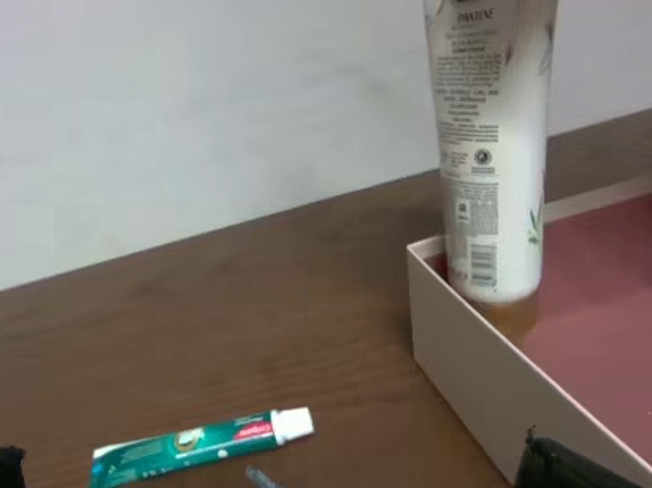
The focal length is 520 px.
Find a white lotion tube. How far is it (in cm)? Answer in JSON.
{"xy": [490, 143], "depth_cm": 23.2}
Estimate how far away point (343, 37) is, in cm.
54.6
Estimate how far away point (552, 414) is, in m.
0.20
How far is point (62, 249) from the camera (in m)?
0.59
